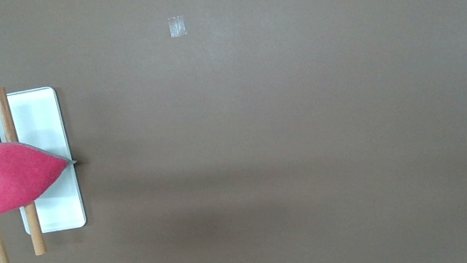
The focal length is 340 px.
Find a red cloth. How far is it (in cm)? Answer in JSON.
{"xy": [2, 177], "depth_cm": 44.5}
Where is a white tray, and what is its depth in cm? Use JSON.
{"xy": [35, 108], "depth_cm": 55.8}
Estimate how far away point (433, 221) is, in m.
0.579
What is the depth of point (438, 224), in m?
0.579
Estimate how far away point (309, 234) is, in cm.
58.6
